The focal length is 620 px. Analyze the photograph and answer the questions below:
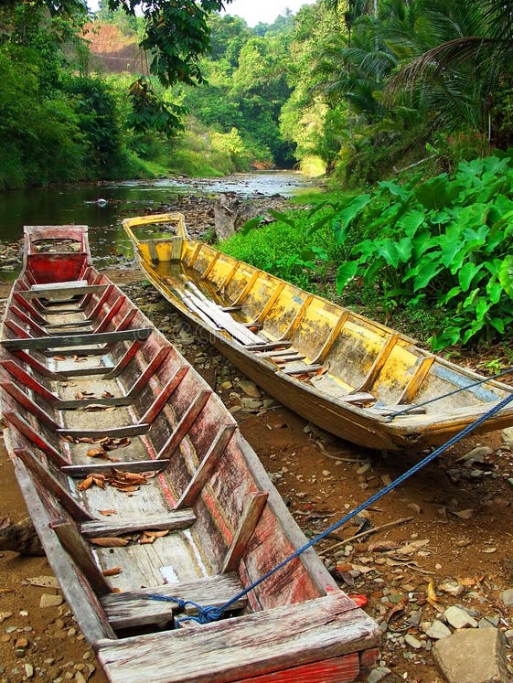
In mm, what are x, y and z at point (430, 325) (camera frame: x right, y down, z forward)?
(1827, -167, 6549)

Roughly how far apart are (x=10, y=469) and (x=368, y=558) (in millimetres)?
2794

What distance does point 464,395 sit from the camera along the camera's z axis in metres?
4.19

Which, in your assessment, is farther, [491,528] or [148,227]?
[148,227]

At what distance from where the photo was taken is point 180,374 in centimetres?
470

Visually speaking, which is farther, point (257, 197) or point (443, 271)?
point (257, 197)

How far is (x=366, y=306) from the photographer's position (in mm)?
7426

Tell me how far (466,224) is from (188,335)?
3.82 metres

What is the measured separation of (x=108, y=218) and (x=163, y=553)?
17.5 meters

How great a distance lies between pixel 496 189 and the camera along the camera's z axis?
21.1 feet

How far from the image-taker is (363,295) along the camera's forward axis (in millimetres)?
7484

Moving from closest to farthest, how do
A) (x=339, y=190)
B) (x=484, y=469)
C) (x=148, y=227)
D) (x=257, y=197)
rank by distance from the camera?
(x=484, y=469) < (x=148, y=227) < (x=339, y=190) < (x=257, y=197)

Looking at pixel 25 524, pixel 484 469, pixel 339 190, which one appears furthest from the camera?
pixel 339 190

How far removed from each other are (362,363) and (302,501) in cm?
142

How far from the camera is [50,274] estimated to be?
9.04 m

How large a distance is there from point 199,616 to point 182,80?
7.42m

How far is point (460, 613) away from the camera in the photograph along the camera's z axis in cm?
325

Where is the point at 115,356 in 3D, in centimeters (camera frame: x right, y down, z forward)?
(-147, 15, 648)

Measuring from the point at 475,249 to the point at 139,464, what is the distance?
149 inches

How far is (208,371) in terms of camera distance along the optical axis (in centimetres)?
711

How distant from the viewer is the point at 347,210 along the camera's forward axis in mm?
7690

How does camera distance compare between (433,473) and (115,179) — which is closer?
(433,473)

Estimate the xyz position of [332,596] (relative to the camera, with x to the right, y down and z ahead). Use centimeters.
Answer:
(28, 95, 235)
